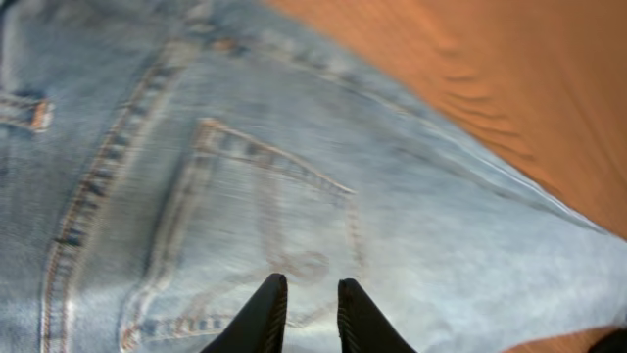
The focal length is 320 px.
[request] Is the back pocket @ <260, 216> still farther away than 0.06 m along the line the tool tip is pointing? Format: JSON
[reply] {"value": true}
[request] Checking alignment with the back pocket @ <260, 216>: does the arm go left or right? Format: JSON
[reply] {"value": "left"}
